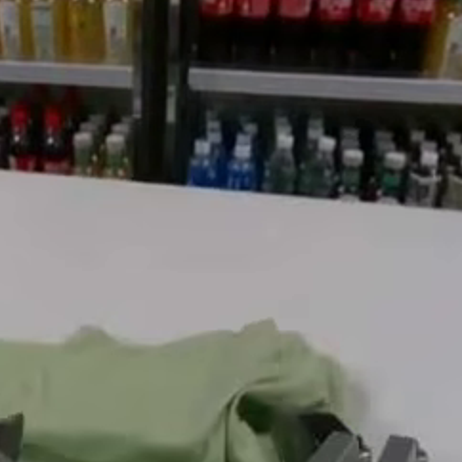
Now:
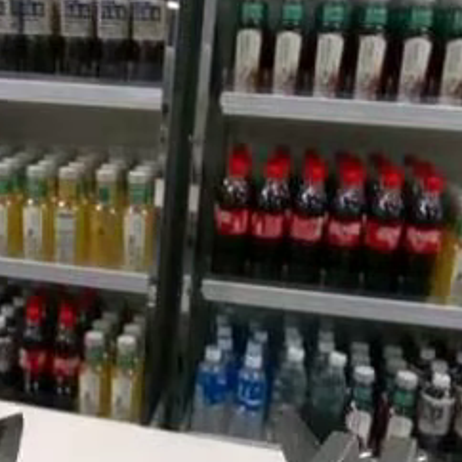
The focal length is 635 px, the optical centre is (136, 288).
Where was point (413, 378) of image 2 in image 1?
[401, 159]
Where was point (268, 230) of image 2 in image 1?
[255, 8]
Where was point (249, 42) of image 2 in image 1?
out of view
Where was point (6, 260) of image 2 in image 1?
out of view
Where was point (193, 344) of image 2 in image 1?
[182, 137]
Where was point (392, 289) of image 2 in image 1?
[383, 65]
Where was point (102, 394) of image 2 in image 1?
hidden
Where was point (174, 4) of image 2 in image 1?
out of view
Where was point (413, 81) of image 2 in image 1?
out of view
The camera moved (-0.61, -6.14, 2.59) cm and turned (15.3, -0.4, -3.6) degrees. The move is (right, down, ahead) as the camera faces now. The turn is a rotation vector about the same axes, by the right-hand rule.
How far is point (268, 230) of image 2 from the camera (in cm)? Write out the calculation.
Match in image 1: (255, 8)
Lens distortion: small
Without the rotation = (255, 8) rotated by (-15.3, 0.4, 3.6) degrees = (262, 200)
Disparity in y = 200 - 230 = -30 px
Pixels from centre = 200 - 288 = -88 px
Depth = (focal length · move down - pixels from centre · move ahead) / disparity = (635 · (-6.14) - (-88) · 2.59) / (-30) = (-3898.9 - (-227.92)) / (-30) = -3670.98 / (-30) = 122.4 cm
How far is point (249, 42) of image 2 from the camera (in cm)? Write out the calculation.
Match in image 1: out of view, so can't triangulate
Depth by eye ≈ 116.3 cm
